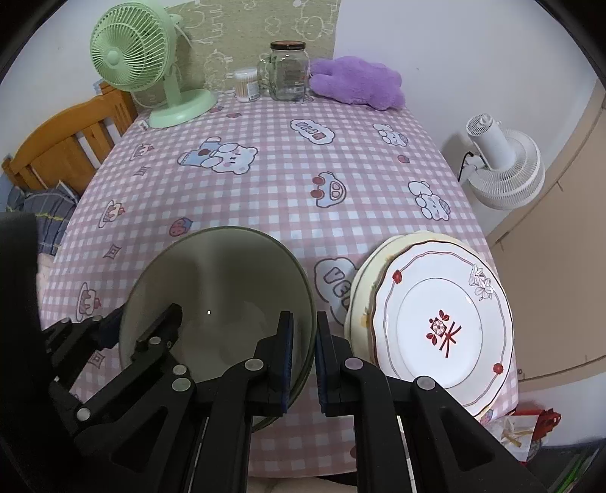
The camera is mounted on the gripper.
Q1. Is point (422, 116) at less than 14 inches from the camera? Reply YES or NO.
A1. NO.

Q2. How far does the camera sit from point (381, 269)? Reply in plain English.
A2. Seen from the camera, point (381, 269) lies at a depth of 7.9 inches.

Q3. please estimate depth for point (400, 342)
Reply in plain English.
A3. The picture puts point (400, 342) at a depth of 7.2 inches.

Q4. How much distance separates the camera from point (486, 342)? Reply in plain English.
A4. The distance from the camera to point (486, 342) comes out to 7.0 inches.

